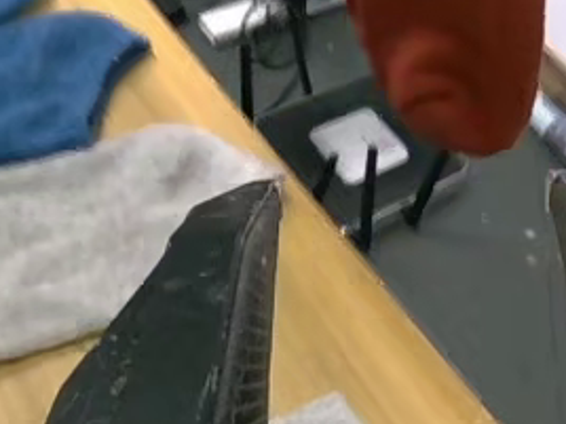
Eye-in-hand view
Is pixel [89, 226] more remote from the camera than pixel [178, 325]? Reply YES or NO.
YES
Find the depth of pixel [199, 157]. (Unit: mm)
Approx. 359mm
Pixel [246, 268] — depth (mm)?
Approx. 80mm
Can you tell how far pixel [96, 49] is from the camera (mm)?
Approx. 390mm
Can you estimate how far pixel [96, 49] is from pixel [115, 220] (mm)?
Approx. 98mm
